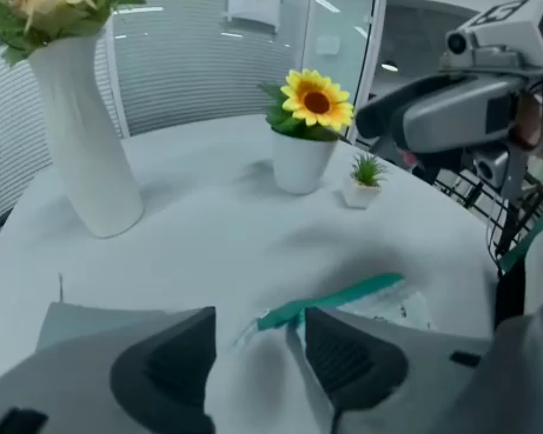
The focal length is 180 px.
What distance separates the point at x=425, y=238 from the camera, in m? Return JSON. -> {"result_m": 0.24}
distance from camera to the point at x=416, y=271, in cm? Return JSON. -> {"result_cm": 19}
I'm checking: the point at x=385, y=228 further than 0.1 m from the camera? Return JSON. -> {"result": true}
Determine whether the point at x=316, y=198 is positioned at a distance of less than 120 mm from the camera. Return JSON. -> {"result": false}
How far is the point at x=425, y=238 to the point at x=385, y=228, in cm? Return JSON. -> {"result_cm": 8}
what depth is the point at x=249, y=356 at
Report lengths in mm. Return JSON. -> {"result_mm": 120}
